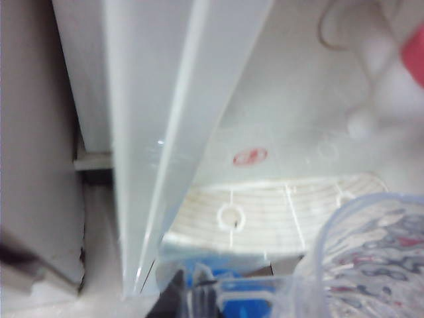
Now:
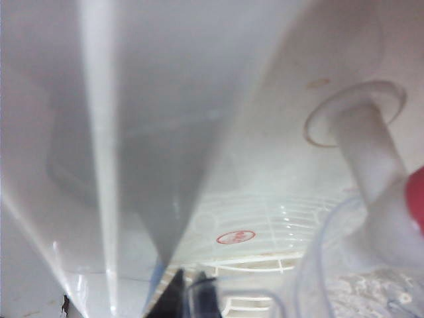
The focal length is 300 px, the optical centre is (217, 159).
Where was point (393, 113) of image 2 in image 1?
[393, 10]
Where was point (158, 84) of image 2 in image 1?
out of view
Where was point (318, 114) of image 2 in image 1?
[331, 10]
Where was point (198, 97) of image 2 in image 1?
out of view
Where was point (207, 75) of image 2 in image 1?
out of view
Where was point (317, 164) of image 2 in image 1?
[326, 69]
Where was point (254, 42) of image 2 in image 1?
out of view
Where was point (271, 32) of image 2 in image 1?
out of view
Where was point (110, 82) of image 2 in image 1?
out of view
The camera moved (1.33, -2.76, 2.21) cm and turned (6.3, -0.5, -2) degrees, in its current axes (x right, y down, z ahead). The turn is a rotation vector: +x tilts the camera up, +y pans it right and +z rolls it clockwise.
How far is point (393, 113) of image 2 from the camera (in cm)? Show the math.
Same point in image 1: (393, 10)
Lens distortion: small
With the camera's turn undone = (393, 10) rotated by (-6.3, 0.5, 2) degrees = (393, 54)
Parallax in y = 54 - 113 = -59 px
Pixels from centre = 54 - 159 = -105 px
Depth = (focal length × move down - pixels from centre × move ahead) / parallax = (300 × (-2.76) - (-105) × 2.21) / (-59) = (-828 - (-232.05)) / (-59) = -595.95 / (-59) = 10.1 cm
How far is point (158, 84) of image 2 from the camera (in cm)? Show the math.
Same point in image 1: out of view, so can't triangulate
Estimated depth ≈ 8.3 cm
